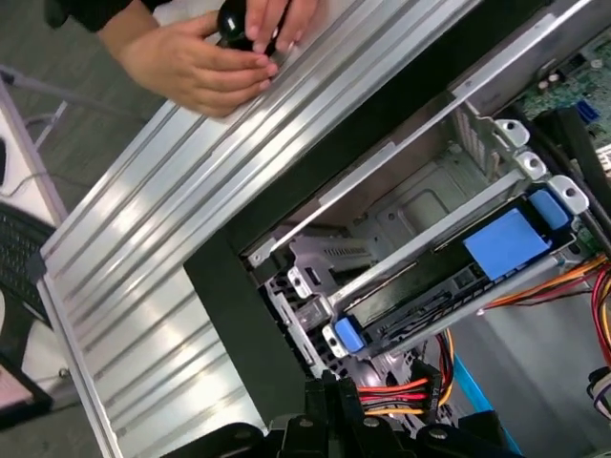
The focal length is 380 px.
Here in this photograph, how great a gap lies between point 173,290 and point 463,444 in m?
0.401

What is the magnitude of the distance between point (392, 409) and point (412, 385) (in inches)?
0.54

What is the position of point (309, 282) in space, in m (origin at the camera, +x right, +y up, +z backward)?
(0.002, -0.027, -0.202)

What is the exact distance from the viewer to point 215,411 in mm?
416

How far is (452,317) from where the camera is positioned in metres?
0.178

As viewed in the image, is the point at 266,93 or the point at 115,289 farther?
the point at 115,289

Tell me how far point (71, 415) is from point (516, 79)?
7.224 ft

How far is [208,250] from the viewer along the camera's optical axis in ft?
0.678

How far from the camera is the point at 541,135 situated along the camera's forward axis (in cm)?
22.8

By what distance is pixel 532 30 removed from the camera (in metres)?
0.148

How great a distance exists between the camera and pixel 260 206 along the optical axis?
19.3 cm

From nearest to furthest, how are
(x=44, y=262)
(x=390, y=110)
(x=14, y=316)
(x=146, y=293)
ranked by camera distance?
(x=390, y=110), (x=146, y=293), (x=44, y=262), (x=14, y=316)

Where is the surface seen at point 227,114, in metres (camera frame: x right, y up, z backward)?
(-0.085, 0.130, -0.410)

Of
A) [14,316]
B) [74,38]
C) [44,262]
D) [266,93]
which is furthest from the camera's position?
[74,38]

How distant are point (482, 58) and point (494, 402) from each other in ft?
0.875

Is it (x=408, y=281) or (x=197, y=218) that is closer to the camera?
(x=408, y=281)

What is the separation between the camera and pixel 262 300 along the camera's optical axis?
19.3 centimetres

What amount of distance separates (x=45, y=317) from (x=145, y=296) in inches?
15.17

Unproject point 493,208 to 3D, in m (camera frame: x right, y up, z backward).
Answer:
(0.084, 0.011, -0.169)

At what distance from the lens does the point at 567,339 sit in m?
0.281

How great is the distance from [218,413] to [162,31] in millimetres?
412

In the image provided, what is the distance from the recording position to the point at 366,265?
29.8 cm

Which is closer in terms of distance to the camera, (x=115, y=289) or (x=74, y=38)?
(x=115, y=289)
